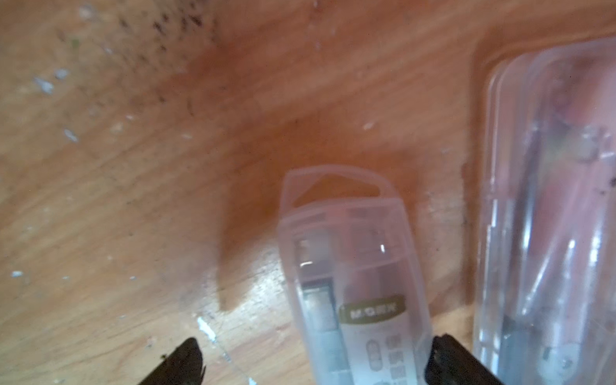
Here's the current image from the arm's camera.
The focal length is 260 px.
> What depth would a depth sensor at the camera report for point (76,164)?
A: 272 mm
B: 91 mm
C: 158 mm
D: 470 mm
B: 91 mm
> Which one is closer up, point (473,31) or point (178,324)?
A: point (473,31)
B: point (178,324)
A: point (473,31)
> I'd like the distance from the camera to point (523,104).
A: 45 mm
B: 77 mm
B: 77 mm
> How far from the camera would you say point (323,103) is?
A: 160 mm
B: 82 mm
B: 82 mm
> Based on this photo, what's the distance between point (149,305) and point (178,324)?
14 mm
